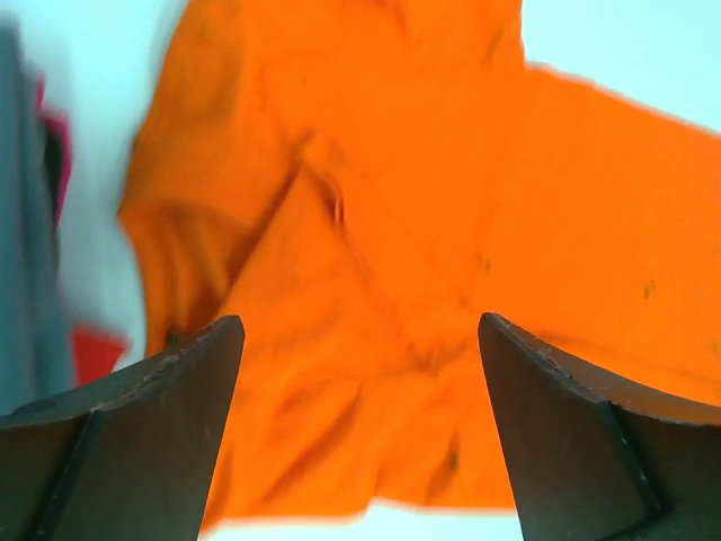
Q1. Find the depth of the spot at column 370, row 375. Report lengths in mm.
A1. Roughly 258 mm.

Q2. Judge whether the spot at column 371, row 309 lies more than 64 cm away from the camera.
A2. Nope.

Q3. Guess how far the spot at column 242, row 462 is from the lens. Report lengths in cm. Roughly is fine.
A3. Roughly 22 cm.

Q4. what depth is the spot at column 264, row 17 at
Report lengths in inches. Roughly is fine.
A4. Roughly 9 in.

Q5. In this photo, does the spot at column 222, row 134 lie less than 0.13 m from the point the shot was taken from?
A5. Nope.

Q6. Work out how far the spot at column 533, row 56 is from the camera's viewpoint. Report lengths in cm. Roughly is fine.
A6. Roughly 30 cm.

